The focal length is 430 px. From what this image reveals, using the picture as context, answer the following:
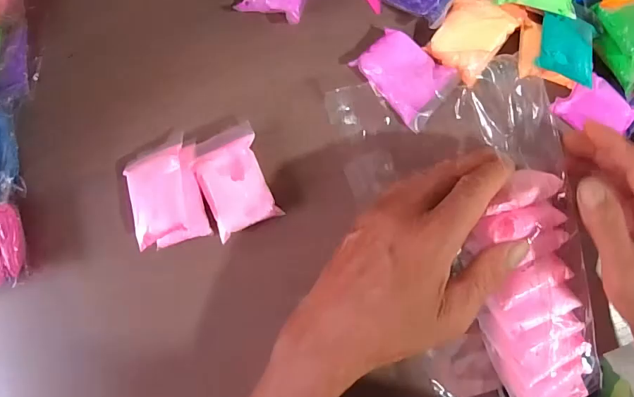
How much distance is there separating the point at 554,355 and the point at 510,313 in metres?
0.054

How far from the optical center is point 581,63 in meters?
0.260

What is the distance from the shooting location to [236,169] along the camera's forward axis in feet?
0.997

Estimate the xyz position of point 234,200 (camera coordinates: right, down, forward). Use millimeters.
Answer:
(-59, 1, 302)

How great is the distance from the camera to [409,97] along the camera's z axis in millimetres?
300

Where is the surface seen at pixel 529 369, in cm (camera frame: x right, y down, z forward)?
(15.1, 12.6, 27.0)

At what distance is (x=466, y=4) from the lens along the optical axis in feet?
0.936

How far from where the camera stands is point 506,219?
0.269 metres

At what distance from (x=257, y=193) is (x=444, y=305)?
150mm

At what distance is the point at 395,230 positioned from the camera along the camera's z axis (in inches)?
9.06

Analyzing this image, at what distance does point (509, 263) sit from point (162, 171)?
238 millimetres

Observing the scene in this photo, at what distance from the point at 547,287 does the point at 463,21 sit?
205 mm

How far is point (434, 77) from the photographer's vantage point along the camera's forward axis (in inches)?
11.67

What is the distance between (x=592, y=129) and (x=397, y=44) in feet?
0.490

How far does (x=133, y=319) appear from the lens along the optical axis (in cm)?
33.3

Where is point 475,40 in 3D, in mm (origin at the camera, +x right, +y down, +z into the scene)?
(111, -119, 289)

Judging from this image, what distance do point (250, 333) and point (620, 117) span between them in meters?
0.340

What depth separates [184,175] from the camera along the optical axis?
31.1 centimetres
